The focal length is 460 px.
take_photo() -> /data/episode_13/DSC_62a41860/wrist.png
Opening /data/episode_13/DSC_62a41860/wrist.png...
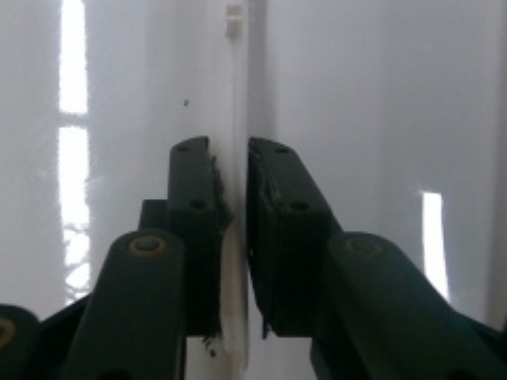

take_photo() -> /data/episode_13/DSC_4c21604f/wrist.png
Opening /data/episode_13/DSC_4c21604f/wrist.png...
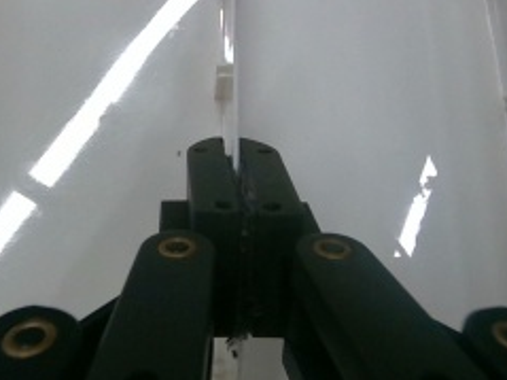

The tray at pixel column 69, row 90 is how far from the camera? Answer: Approximately 16.7 cm.
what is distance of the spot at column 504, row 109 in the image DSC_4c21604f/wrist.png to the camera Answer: Its depth is about 19.3 cm.
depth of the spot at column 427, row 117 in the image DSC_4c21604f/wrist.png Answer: About 18.7 cm.
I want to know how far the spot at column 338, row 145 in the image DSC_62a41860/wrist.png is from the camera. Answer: Looks like 17.2 cm.
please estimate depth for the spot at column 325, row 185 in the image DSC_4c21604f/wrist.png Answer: About 17.4 cm.
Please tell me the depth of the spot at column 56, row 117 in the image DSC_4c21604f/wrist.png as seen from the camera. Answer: Somewhere near 16.4 cm.
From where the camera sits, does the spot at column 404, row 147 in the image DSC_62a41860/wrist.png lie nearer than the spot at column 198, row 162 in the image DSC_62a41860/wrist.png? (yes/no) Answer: No
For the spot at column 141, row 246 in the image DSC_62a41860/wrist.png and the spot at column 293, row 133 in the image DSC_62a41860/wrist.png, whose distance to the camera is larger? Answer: The spot at column 293, row 133 in the image DSC_62a41860/wrist.png, I'd say.
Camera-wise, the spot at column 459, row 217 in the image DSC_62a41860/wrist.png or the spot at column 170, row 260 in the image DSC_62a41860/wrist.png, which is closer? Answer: the spot at column 170, row 260 in the image DSC_62a41860/wrist.png
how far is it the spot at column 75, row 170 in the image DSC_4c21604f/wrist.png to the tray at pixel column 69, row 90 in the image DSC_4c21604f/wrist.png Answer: I get 3.2 cm.
